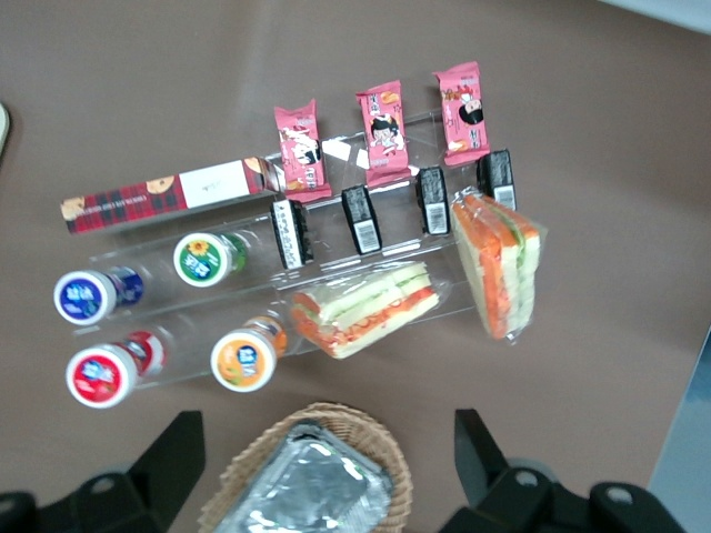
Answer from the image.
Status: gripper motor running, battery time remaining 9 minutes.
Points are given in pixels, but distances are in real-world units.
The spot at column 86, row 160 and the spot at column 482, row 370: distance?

63.6 centimetres.

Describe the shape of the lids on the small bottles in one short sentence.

The lids are round and flat on top.

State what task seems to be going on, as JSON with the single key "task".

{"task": "picking or arranging food items on a clear display stand"}

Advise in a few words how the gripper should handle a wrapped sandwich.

Grip gently, without squashing it.

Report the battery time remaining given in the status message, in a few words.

9 minutes

